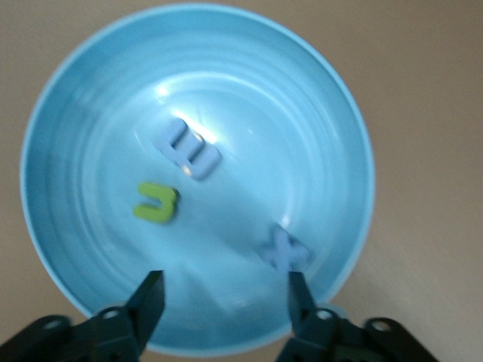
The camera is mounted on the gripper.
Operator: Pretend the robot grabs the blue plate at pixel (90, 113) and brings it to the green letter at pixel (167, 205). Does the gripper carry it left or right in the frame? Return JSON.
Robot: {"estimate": "right"}
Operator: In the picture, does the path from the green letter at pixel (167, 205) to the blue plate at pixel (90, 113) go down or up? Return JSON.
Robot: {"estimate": "up"}
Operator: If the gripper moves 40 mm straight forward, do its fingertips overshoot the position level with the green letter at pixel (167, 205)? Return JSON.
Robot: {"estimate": true}
